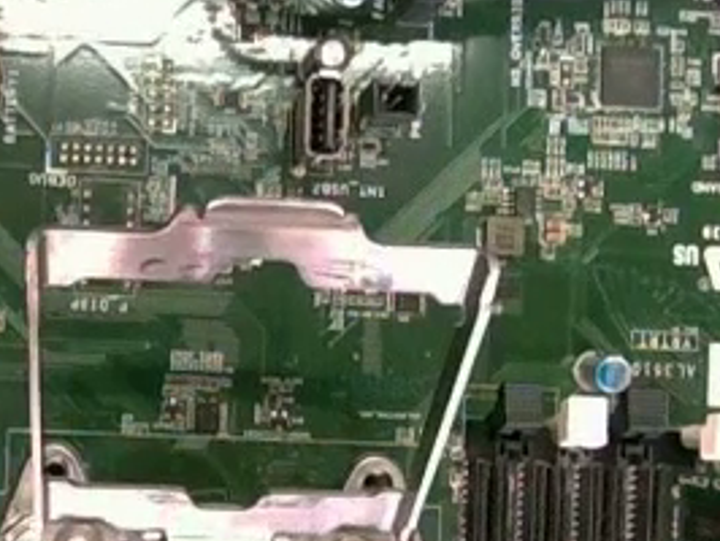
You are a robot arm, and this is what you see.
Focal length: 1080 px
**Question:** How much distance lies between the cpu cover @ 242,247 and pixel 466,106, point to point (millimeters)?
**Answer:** 76 mm

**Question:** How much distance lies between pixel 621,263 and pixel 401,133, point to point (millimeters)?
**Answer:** 46 mm

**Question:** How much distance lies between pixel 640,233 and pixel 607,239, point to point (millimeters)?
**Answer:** 6 mm

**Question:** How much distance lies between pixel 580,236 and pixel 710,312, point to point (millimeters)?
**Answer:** 27 mm

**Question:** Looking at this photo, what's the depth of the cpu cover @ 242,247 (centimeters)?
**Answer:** 13.6 cm

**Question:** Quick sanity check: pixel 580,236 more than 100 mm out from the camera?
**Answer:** Yep

